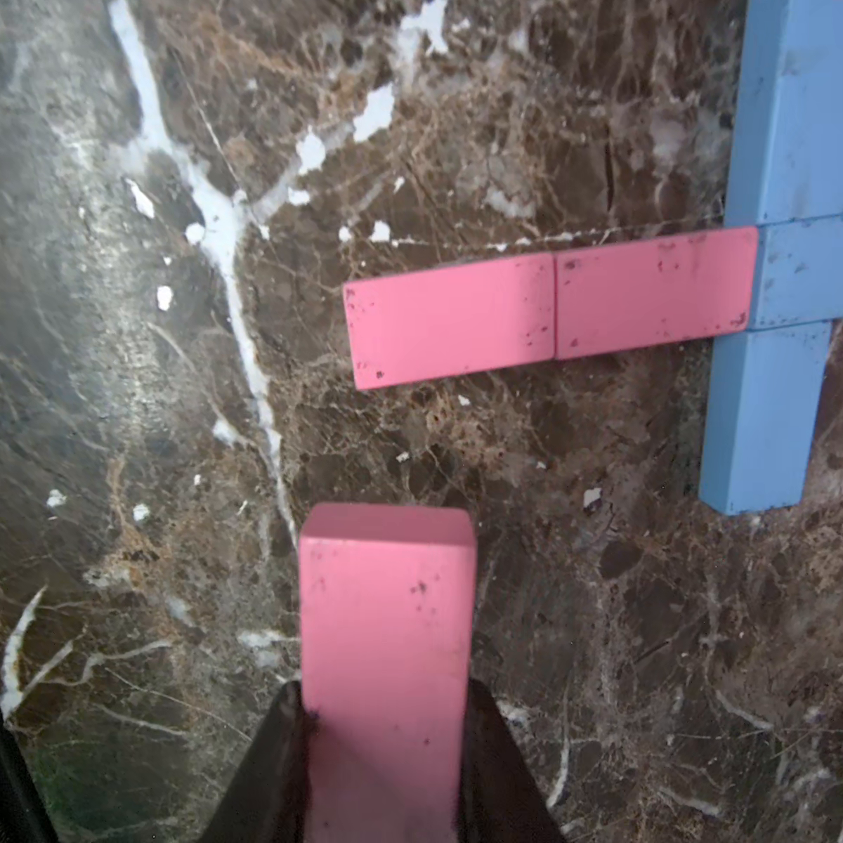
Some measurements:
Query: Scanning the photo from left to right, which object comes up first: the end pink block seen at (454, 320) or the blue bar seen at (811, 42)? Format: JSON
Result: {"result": "the end pink block"}
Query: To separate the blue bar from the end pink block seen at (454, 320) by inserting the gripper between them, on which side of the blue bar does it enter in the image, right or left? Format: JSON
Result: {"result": "left"}
